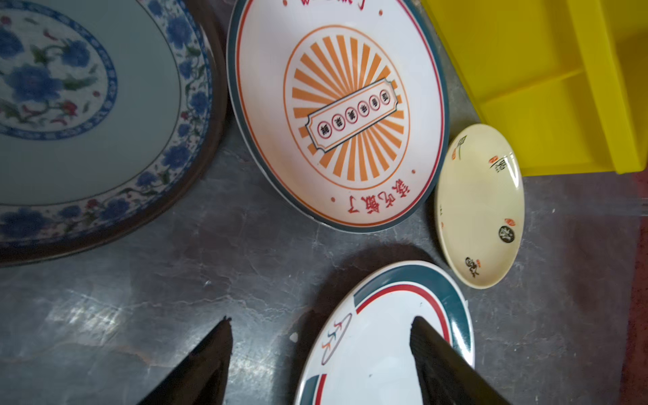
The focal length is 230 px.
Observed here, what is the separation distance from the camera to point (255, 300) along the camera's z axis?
5.52 inches

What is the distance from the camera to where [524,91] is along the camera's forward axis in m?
0.206

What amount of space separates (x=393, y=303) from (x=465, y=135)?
0.538 ft

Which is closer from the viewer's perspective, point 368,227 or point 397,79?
point 368,227

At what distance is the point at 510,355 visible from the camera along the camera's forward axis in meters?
0.280

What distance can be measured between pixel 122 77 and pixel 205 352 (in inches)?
4.74

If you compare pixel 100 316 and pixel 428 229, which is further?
pixel 428 229

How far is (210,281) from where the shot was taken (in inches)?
5.08

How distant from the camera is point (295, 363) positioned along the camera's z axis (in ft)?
0.498

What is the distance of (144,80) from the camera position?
0.112 m

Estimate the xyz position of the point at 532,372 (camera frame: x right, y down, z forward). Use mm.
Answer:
(284, 215, 306)

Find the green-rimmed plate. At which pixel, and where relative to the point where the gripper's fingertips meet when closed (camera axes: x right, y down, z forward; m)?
(371,354), offset (0.039, 0.060, 0.082)

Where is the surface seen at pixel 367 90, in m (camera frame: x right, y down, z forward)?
(0.035, -0.080, 0.175)

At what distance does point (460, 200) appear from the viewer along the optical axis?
0.234 m

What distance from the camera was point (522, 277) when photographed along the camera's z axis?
298 mm

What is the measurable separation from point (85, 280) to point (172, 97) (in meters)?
0.091

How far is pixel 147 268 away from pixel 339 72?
16.3 centimetres

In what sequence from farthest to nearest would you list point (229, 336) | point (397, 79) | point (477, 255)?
1. point (477, 255)
2. point (397, 79)
3. point (229, 336)

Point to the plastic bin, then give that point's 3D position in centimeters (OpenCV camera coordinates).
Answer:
(526, 87), at (18.2, -9.4, 20.3)
